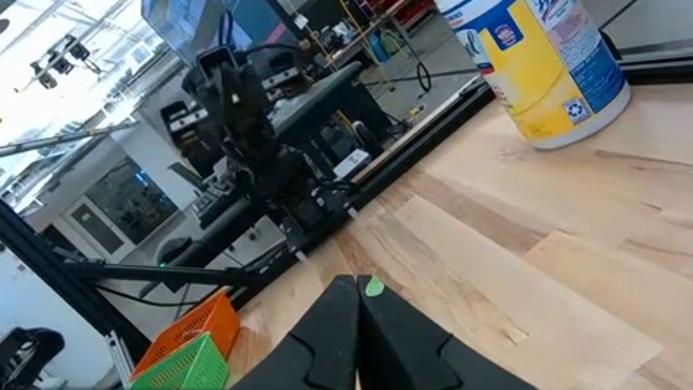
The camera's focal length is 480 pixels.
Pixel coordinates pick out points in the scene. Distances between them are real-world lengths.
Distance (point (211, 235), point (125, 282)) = 35 centimeters.
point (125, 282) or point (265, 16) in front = Point (125, 282).
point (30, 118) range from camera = 426 centimeters.
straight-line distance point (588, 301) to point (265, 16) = 90 centimeters.
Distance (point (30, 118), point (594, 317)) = 510 centimeters.
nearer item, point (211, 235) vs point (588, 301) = Point (588, 301).
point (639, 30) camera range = 297 centimeters.
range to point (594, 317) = 31 centimeters.
